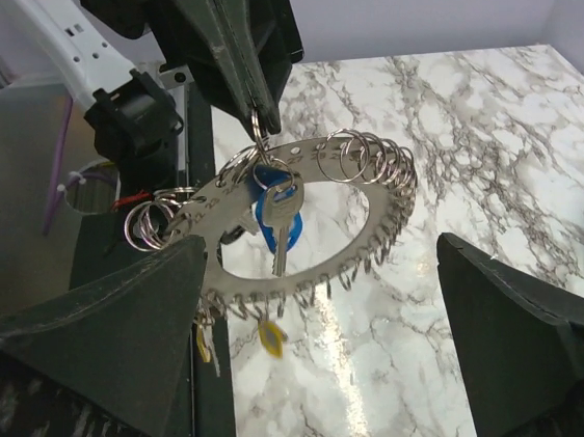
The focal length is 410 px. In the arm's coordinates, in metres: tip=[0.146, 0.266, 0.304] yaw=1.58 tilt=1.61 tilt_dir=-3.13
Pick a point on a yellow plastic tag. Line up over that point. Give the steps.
Yellow plastic tag: pixel (271, 335)
Going straight down, the gripper lands at: (303, 432)
Offset right in the image ≈ -0.037 m
Offset up in the image ≈ 0.087 m
Image right, in the arm's axes = (cos(yaw), sin(yaw)) = (cos(1.58), sin(1.58)) = (-0.009, 1.000)
Image up, in the arm's axes = (-sin(yaw), cos(yaw)) = (-1.000, -0.009)
Move = offset right · image right + offset up · image up = -0.037 · (-0.009, 1.000) + 0.087 · (-1.000, -0.009) = (-0.087, -0.038) m
Goal = tip + move = (0.146, 0.266) + (-0.087, -0.038) = (0.059, 0.228) m
Distance to move = √((-0.087)² + (-0.038)²) = 0.095 m
Already lined up (within 0.02 m)? 0.095 ≥ 0.02, so no
